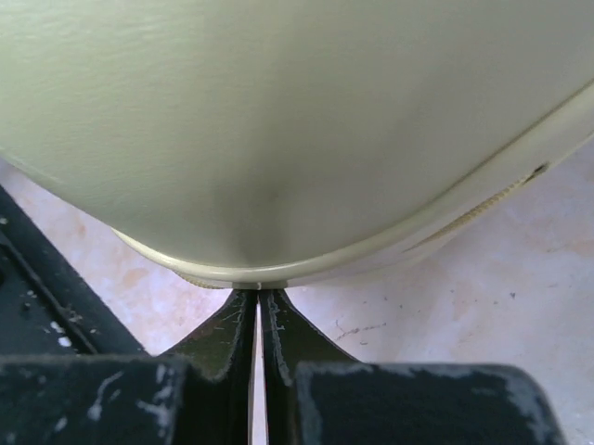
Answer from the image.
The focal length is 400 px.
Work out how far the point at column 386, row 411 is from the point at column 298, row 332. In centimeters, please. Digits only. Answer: 5.9
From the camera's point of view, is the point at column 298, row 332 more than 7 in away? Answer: no
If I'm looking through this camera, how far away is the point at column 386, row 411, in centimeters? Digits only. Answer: 3.1
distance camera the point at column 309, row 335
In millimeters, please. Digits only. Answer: 88
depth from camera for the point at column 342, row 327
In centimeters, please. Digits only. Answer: 22.8
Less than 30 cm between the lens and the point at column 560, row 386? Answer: yes
